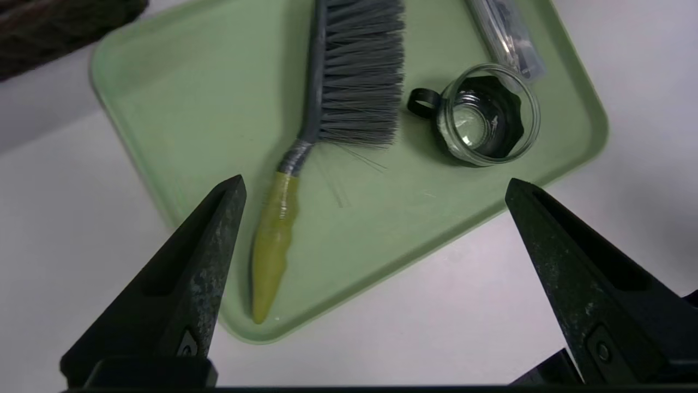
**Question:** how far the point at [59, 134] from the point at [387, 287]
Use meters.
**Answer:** roughly 0.288 meters

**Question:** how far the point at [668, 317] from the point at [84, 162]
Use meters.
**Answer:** roughly 0.341 meters

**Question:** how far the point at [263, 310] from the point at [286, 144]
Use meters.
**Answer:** roughly 0.132 meters

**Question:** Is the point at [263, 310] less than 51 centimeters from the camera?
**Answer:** yes

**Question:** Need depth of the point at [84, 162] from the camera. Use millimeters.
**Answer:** roughly 272 millimeters

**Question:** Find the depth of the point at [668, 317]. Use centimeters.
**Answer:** roughly 6.8 centimeters

